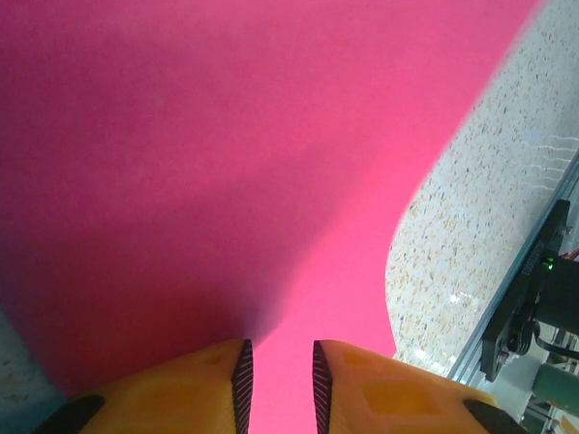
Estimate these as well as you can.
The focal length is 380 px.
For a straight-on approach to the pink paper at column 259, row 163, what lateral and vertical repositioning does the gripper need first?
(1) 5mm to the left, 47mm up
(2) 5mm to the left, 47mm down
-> 1
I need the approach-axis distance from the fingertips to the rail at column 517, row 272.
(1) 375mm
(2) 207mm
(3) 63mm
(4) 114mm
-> 2
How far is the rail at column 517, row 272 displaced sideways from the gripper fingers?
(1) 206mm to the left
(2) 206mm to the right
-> 2
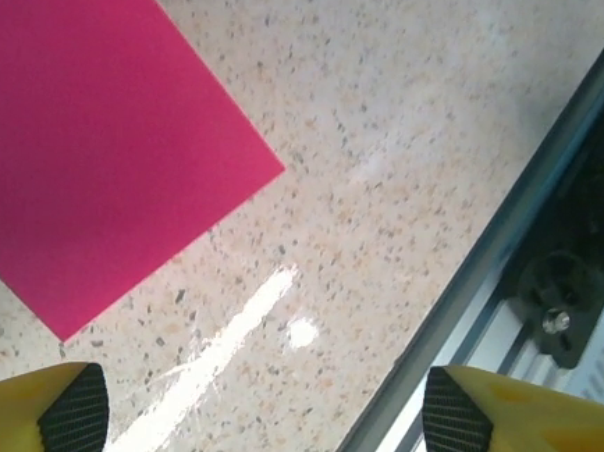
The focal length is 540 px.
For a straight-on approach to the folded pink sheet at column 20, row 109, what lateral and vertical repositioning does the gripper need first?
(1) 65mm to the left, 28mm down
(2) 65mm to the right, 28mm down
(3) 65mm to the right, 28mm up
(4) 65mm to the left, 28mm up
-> 4
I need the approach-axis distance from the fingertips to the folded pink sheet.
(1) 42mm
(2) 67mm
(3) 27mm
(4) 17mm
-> 2
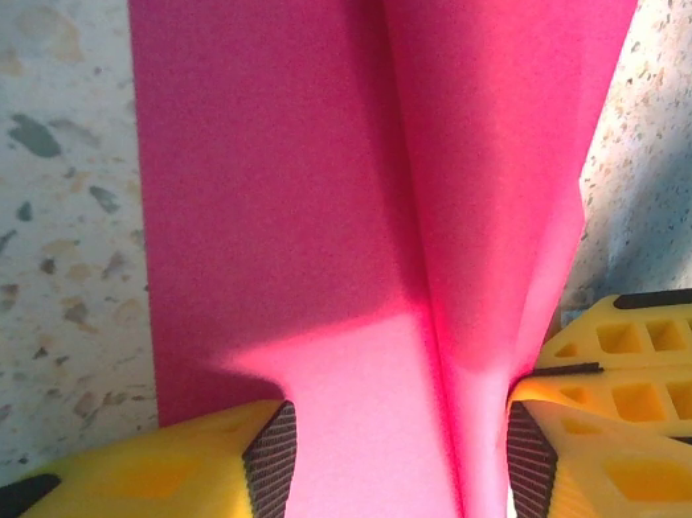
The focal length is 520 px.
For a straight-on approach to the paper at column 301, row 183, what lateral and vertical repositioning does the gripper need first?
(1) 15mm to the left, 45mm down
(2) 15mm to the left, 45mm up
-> 2
